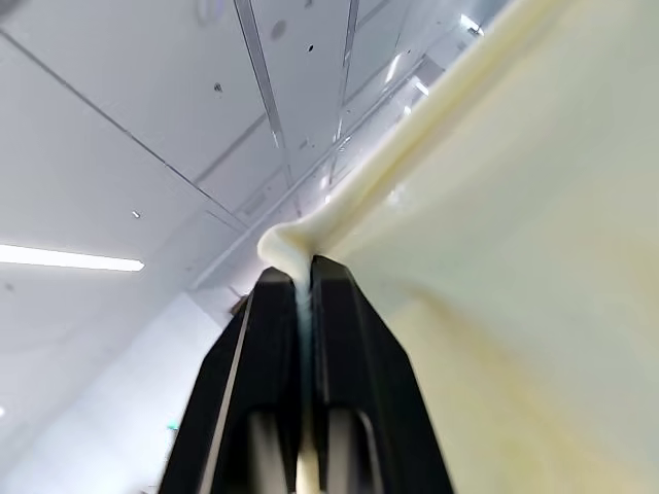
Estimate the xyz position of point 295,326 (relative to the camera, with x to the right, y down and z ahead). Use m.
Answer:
(-0.007, 0.014, 0.067)

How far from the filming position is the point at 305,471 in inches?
2.63

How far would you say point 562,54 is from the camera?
0.142 metres

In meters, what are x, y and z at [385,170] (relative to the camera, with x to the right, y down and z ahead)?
(0.019, -0.029, 0.102)

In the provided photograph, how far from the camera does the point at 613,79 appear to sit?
144 mm

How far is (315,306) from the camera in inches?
2.71

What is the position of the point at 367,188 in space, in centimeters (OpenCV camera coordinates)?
(1.3, -2.3, 9.8)

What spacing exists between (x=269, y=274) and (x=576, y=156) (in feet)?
0.504

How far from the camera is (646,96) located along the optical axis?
139 millimetres

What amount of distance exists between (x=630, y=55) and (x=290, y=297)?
19.6 centimetres

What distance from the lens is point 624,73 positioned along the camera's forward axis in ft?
0.467

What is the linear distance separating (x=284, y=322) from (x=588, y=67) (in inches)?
7.33

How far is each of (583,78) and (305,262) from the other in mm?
165

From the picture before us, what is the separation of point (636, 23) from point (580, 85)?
0.132 feet

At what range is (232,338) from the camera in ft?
0.212

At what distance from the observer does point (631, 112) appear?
0.140 metres

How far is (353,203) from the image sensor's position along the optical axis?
0.315ft
